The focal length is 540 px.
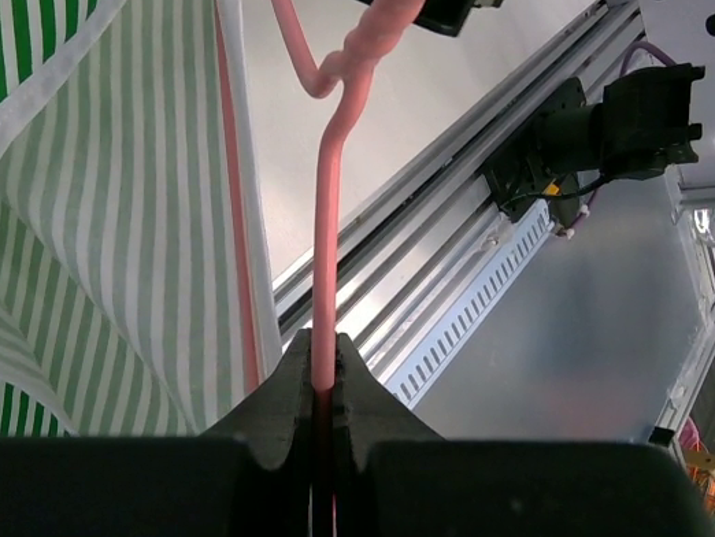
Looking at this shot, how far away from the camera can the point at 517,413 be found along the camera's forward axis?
54.9 centimetres

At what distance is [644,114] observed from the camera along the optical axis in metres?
0.446

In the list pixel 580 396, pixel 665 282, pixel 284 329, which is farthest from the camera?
pixel 665 282

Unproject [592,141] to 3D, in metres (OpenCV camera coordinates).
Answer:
(0.215, -0.116, 0.496)

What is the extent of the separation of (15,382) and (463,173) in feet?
1.250

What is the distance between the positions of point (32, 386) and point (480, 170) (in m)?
0.401

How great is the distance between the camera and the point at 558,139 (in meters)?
0.521

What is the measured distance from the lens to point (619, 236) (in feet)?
2.257

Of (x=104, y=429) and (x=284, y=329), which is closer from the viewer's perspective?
(x=104, y=429)

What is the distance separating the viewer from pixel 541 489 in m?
0.032

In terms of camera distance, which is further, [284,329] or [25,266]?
[284,329]

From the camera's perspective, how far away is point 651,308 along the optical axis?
2.477ft

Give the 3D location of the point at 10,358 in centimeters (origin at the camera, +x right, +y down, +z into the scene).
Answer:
(-16.4, 4.2, 24.3)

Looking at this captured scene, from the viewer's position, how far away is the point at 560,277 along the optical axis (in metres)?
0.597

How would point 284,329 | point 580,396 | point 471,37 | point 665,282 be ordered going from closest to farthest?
point 284,329 < point 471,37 < point 580,396 < point 665,282

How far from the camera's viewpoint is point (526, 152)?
530mm

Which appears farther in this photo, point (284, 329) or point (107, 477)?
point (284, 329)

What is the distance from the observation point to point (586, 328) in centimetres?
63.8

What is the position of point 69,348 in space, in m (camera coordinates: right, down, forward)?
(-0.134, 0.037, 0.240)

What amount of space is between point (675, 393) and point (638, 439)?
5.17 inches

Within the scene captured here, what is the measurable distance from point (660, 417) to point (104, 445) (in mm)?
903

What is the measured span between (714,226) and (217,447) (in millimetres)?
1019

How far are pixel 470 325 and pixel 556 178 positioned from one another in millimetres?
192
